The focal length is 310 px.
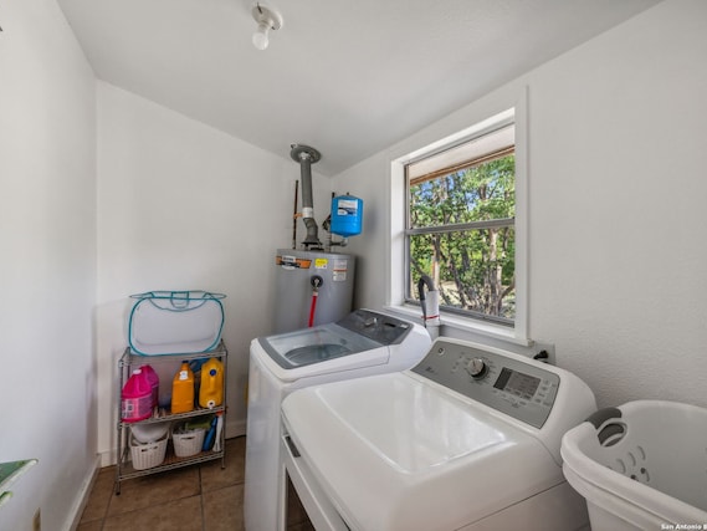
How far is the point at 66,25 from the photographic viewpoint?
5.30 feet

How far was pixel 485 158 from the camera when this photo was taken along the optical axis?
1595 millimetres

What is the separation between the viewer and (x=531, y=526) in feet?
2.19

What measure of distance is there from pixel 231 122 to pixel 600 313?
2393mm

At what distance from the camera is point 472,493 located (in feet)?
1.98

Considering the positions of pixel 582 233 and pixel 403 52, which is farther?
pixel 403 52

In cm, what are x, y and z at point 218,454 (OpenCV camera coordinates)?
(-87, 123, 208)

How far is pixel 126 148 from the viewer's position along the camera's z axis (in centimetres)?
220

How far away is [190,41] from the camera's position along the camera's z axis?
4.99 feet

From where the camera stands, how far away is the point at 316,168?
267 centimetres

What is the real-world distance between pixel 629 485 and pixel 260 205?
253cm

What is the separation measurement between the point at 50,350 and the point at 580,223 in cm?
218

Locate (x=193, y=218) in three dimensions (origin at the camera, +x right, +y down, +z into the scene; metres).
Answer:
(-1.17, -0.35, 2.37)

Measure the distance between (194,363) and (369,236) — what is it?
4.97ft

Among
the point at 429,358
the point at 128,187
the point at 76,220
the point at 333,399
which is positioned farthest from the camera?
the point at 128,187

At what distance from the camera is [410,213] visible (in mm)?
2063

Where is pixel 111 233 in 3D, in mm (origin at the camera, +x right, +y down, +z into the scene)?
(-1601, -214, 2169)

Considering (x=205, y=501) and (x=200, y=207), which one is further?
(x=200, y=207)

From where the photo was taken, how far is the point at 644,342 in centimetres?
86

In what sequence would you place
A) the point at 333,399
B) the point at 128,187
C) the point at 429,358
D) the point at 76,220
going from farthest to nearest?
1. the point at 128,187
2. the point at 76,220
3. the point at 429,358
4. the point at 333,399

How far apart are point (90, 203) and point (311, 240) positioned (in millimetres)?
1346

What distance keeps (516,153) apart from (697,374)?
0.91 meters
